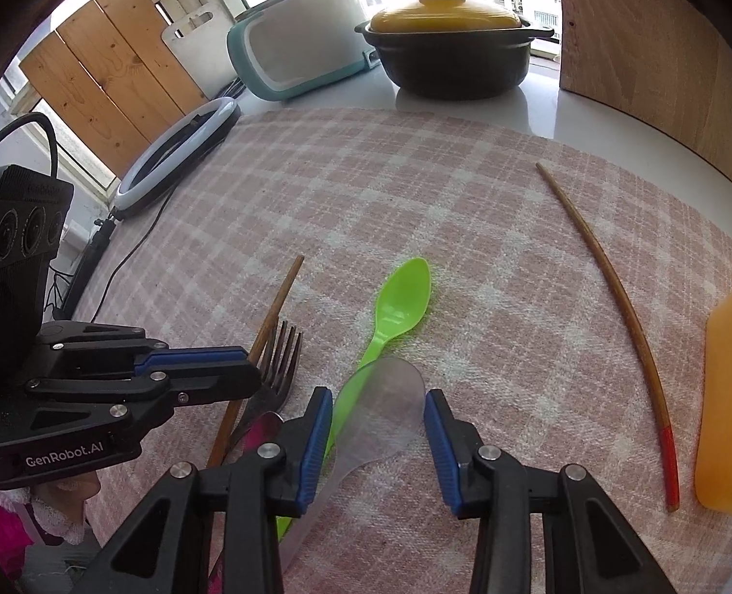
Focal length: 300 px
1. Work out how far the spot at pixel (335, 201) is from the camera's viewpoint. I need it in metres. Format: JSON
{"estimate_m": 0.198}
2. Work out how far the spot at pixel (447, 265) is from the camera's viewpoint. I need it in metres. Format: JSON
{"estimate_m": 0.151}
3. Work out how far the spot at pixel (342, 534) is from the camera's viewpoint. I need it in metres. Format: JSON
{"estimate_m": 0.105}
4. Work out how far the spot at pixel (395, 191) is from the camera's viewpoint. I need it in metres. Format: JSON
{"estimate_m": 0.186}
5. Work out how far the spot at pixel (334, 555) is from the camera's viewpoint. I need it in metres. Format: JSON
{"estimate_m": 0.100}
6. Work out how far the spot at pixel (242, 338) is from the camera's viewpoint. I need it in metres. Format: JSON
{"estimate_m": 0.171}
